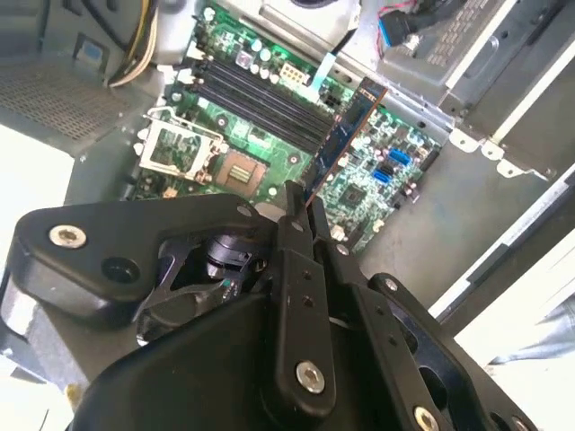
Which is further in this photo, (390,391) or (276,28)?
(276,28)

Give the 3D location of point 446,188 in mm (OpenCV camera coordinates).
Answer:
(143, -24, 315)

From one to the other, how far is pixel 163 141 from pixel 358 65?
189 mm

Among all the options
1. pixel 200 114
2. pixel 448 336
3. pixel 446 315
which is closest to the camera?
pixel 448 336

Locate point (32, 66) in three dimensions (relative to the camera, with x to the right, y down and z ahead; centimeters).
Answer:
(-18.2, -10.6, 25.2)

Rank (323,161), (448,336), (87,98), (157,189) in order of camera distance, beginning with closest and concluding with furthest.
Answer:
(448,336), (323,161), (87,98), (157,189)

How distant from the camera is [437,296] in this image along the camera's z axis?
0.271m

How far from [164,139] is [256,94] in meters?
0.096

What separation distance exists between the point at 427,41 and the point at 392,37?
0.034 metres

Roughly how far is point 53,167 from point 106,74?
0.155 meters

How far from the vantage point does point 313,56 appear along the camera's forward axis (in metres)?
0.305

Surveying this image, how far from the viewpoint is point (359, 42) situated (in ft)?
1.003

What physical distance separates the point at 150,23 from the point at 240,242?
0.253 m

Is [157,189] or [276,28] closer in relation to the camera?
[276,28]

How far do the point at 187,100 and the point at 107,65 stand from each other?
2.90 inches

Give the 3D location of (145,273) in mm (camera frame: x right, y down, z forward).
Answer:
(-29, 12, 71)

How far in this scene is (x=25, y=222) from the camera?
0.067m

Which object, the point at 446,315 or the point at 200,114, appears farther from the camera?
the point at 200,114

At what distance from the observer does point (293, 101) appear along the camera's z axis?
30.9 centimetres

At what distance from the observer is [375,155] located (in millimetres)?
340

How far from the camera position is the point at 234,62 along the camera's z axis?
295mm

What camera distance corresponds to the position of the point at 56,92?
0.236 m

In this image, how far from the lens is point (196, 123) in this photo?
31.9 cm
